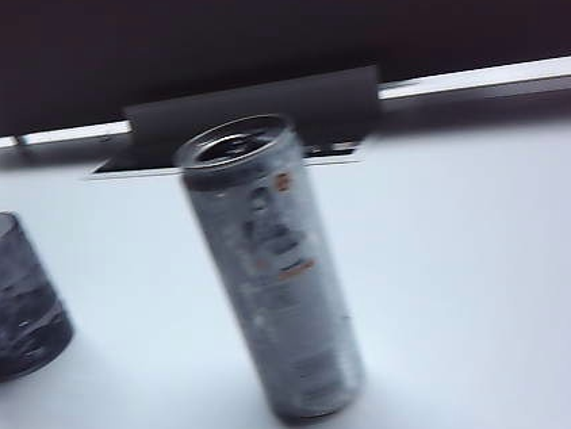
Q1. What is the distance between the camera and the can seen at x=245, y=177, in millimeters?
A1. around 251 mm

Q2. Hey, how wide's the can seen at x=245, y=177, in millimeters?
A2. around 50 mm

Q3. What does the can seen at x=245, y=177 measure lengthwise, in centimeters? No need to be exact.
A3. around 15 cm

